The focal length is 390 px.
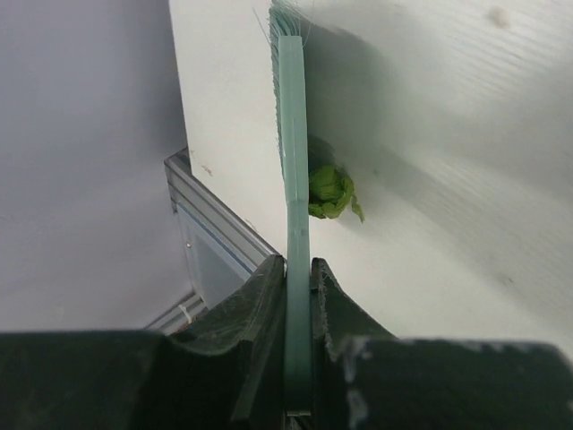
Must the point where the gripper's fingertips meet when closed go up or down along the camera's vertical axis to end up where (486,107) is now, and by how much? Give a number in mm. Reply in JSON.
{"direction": "up", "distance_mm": 63}

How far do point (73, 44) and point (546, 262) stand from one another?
34.3 cm

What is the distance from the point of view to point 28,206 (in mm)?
355

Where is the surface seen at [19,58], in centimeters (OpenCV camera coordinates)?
(-18.7, -10.9, 28.4)

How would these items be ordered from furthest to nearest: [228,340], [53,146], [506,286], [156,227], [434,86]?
[156,227] > [53,146] > [506,286] > [434,86] > [228,340]

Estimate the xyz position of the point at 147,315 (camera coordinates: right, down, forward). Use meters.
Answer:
(-0.202, 0.147, 0.577)

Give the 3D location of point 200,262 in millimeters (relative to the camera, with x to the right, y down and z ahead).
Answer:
(-114, 63, 526)

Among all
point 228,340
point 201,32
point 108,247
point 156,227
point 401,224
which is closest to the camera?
point 228,340

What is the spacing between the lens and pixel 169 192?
18.55 inches

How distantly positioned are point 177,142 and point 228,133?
13.4 centimetres

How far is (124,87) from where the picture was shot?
35.1 cm

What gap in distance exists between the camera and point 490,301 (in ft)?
0.656

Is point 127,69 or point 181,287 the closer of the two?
point 127,69

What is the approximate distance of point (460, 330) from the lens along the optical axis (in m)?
0.228

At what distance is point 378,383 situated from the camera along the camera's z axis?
30 millimetres

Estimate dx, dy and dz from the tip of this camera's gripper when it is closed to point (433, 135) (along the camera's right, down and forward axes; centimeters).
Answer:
(6.4, -5.6, 3.0)

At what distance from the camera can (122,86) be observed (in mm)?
348

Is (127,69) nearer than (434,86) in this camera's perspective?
No

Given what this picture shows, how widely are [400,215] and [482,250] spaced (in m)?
0.048

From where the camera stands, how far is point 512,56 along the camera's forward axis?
0.138 metres

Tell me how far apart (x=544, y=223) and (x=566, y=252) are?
0.015 meters

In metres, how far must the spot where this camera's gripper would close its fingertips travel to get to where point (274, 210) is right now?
0.177

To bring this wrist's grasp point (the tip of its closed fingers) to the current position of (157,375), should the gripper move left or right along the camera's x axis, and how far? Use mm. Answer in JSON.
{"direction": "left", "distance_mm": 17}

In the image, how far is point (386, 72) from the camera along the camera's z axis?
182 mm

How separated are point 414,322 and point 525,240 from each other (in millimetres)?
110

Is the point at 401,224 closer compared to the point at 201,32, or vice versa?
the point at 401,224

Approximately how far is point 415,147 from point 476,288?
0.085 m
